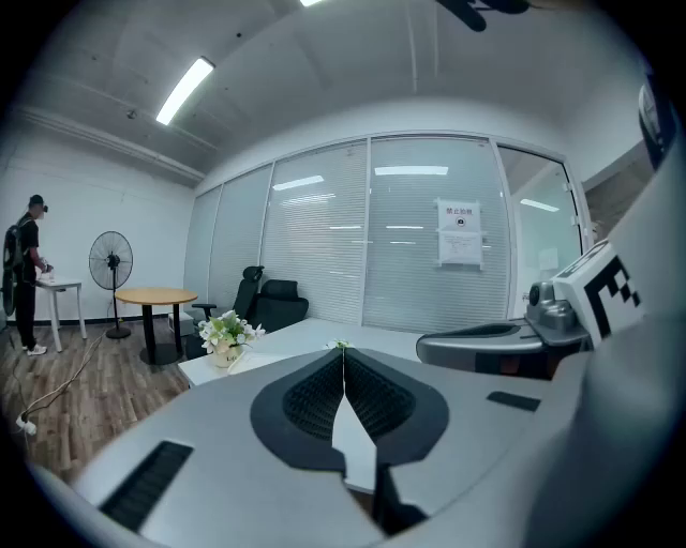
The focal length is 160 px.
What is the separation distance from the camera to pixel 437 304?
1034 mm

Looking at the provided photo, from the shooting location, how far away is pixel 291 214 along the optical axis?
4.907ft

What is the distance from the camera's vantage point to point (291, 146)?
5.176 feet

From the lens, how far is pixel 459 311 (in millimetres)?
978

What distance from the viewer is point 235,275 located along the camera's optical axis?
1745mm

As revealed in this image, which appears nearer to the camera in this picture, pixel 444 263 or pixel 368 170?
pixel 444 263

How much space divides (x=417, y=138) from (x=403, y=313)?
151.2 centimetres

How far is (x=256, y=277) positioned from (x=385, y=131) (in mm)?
1878

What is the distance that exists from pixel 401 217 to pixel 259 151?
6.834 feet

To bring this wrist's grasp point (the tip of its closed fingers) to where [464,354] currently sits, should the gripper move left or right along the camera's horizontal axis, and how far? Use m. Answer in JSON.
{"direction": "right", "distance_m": 0.076}

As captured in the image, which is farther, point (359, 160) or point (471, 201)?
point (359, 160)

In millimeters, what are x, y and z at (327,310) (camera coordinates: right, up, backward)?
(-122, -324, -1298)

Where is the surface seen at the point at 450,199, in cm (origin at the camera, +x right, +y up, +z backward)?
(81.9, 54.6, -103.0)

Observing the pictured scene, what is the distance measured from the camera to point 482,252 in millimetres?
940

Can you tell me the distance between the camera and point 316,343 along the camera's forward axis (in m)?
0.823

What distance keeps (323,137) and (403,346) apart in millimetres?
2041

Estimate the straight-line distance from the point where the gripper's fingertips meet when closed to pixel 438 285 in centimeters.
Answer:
115.0

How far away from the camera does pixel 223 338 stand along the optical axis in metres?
0.466

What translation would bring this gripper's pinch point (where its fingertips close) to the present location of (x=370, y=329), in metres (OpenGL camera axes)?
(0.193, -0.362, -1.005)

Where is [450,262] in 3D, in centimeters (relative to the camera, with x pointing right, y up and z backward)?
(76.5, 6.2, -101.7)

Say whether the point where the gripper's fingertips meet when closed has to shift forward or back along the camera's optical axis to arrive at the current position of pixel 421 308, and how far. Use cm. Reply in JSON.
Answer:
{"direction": "forward", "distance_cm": 96.1}

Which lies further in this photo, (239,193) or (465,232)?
(239,193)

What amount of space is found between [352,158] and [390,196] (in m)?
0.552

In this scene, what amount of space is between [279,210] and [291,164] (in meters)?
0.569

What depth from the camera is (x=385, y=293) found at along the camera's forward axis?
1.166 meters

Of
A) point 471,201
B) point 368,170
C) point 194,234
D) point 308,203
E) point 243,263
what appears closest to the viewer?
point 471,201

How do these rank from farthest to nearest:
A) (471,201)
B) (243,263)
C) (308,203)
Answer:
(243,263) > (308,203) > (471,201)
